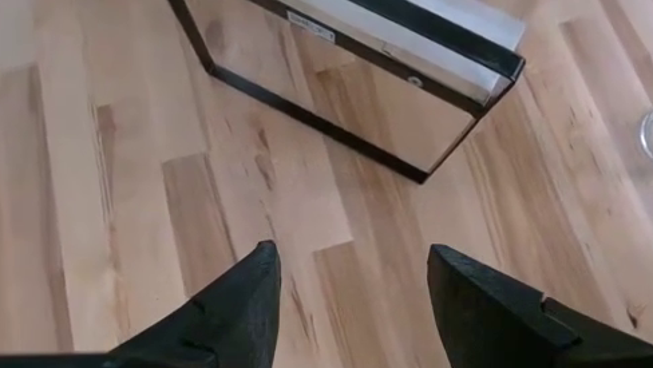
Depth of the spot at pixel (246, 106) from the viewer?
[A] 1436 mm
[B] 359 mm
[C] 904 mm
[D] 570 mm
B

Is it the case that the spot at pixel (174, 23) is closer to the camera than the spot at pixel (253, 316)?
[A] No
[B] Yes
A

distance from camera to the spot at pixel (324, 186)?
[A] 180 mm
[B] 341 mm
B

Looking at this photo, is the spot at pixel (147, 14) or the spot at pixel (280, 317) farther from where the picture was taken?
[A] the spot at pixel (280, 317)
[B] the spot at pixel (147, 14)
B

What depth does the camera see the spot at pixel (86, 28) at?
[A] 684 mm
[B] 116 mm
[C] 210 mm
[D] 379 mm
D

how far away is the spot at pixel (324, 186) from the spot at pixel (253, 316)
[A] 468 mm
[B] 268 mm
[C] 818 mm
B

Report the point-to-point distance between the spot at pixel (280, 317) and the spot at pixel (174, 23).
[A] 268 mm
[B] 130 mm
A

